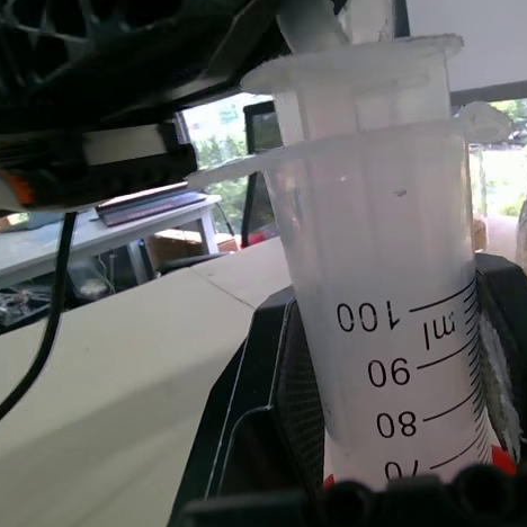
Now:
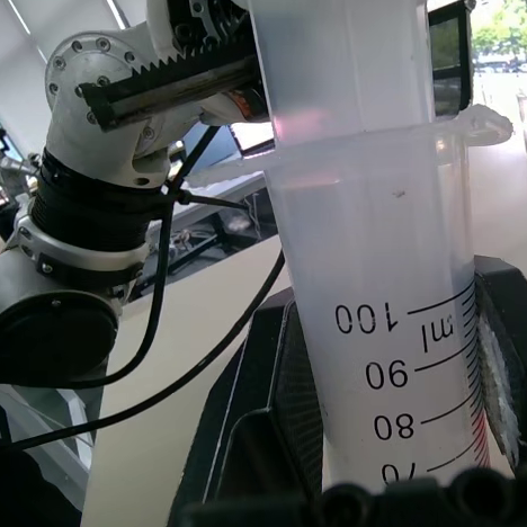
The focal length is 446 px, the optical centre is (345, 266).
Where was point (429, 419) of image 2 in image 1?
moved
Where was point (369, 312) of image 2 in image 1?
moved
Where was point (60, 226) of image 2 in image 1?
out of view
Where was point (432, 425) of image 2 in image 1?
moved
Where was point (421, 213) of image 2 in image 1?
moved
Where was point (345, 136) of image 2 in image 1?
moved
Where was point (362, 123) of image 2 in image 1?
moved
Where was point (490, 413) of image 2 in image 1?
on the gripper
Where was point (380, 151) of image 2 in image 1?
moved
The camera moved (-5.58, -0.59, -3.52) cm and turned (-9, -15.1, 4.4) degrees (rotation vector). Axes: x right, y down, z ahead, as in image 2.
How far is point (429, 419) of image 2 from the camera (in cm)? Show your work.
In image 1: it moved, so can't triangulate
Depth by eye ≈ 7.8 cm
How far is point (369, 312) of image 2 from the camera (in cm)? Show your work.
In image 1: it moved, so can't triangulate
Depth by eye ≈ 7.1 cm
